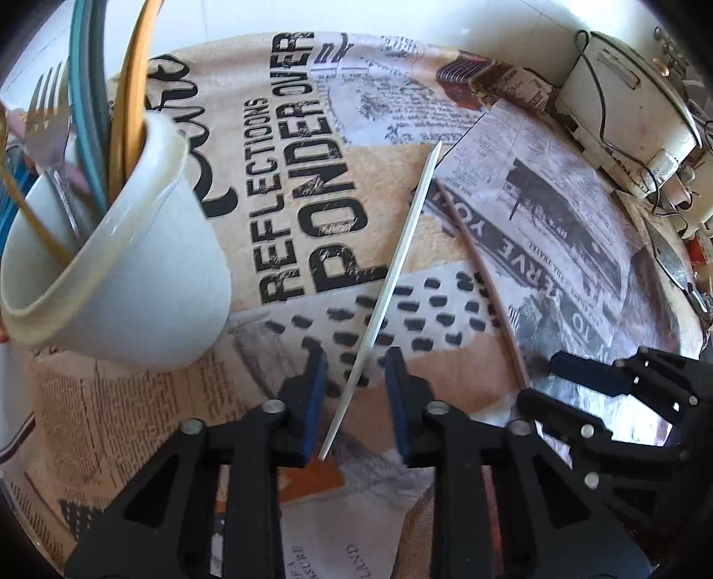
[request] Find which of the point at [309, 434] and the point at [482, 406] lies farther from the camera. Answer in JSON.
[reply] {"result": "point at [482, 406]"}
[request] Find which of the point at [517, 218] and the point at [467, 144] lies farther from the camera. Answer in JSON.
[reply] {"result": "point at [467, 144]"}
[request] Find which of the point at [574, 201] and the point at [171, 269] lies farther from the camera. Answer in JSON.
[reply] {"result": "point at [574, 201]"}
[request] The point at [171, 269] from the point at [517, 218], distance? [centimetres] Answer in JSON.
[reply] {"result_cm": 21.7}
